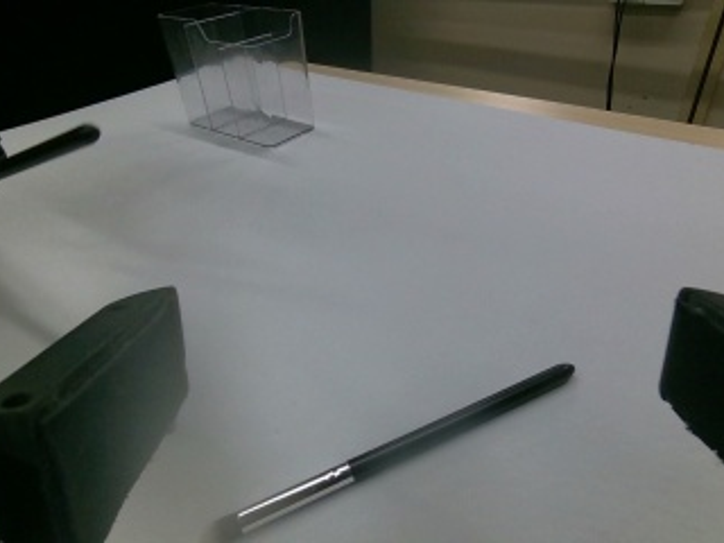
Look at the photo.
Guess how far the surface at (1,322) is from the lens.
0.271 meters

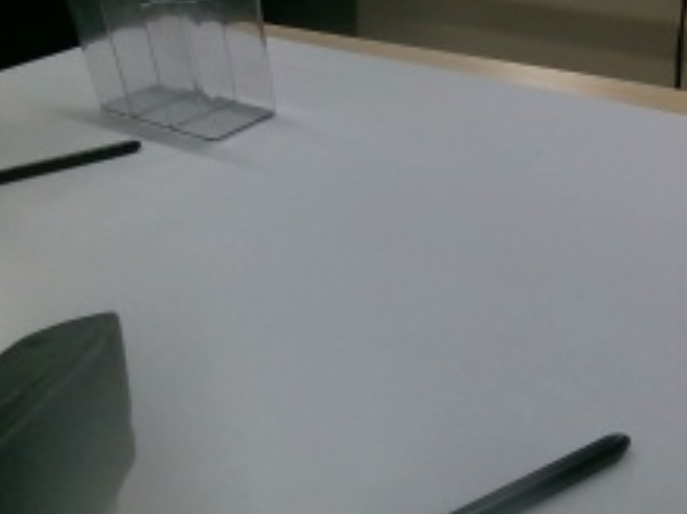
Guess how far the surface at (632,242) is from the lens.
0.302 meters

